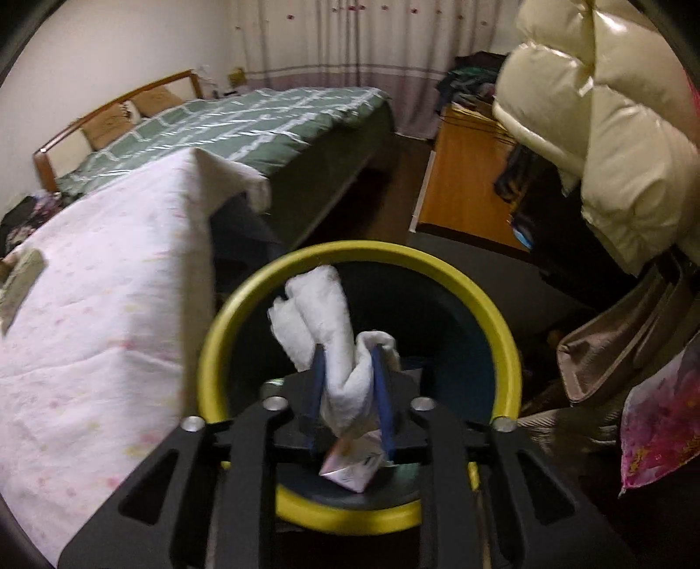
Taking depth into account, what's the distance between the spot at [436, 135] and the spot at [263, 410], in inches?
roughly 114.1 inches
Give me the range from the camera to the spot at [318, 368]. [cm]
That's 10.3 centimeters.
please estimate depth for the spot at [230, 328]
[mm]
Estimated at 196 millimeters.
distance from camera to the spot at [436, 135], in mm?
Approximately 2320 millimeters.
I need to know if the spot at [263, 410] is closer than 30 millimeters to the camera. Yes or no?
No.
